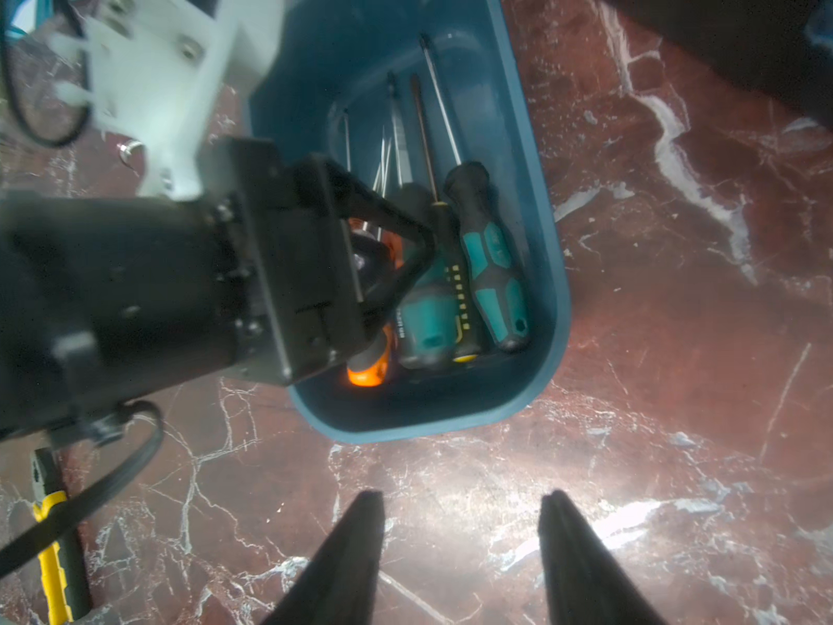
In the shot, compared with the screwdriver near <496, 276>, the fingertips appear lower.
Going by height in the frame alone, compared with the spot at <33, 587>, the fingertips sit higher.
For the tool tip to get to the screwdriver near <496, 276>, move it 0.019 meters right, 0.016 meters up and 0.117 meters forward.
